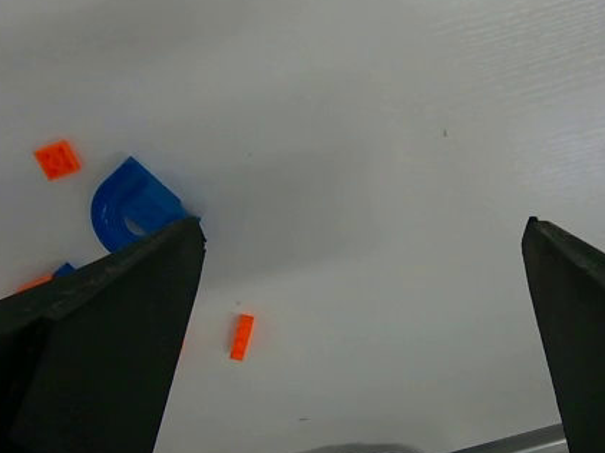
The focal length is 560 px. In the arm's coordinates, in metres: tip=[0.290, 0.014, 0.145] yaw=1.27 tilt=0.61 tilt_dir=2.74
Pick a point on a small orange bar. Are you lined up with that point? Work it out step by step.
Small orange bar: pixel (244, 323)
Going straight down, the gripper lands at: (351, 128)
Error right in the picture: about -0.063 m
Error up in the picture: about -0.108 m
Picture right, in the arm's axes = (cos(yaw), sin(yaw)) = (cos(1.27), sin(1.27)) = (0.296, 0.955)
Picture up, in the arm's axes = (-sin(yaw), cos(yaw)) = (-0.955, 0.296)
Move = error right * picture right + error up * picture up = -0.063 * (0.296, 0.955) + (-0.108) * (-0.955, 0.296) = (0.084, -0.092) m
Target = tip + move = (0.290, 0.014) + (0.084, -0.092) = (0.374, -0.078) m
Length of the move = sqrt(0.084^2 + (-0.092)^2) = 0.125 m
Lined up (within 0.02 m)? 0.125 >= 0.02, so no
